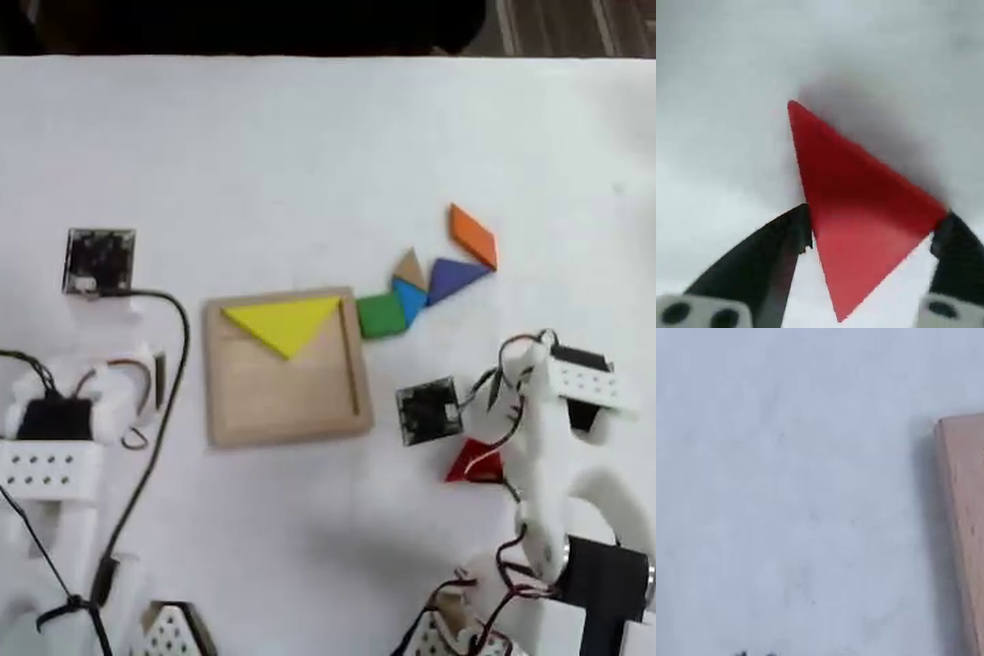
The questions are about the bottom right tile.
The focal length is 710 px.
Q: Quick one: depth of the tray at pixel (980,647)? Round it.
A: approximately 17 cm
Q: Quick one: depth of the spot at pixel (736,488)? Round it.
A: approximately 18 cm
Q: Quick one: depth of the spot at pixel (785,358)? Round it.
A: approximately 18 cm
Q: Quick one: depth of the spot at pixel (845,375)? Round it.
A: approximately 18 cm
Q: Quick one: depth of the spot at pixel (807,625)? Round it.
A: approximately 17 cm
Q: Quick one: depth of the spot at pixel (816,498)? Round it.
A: approximately 18 cm
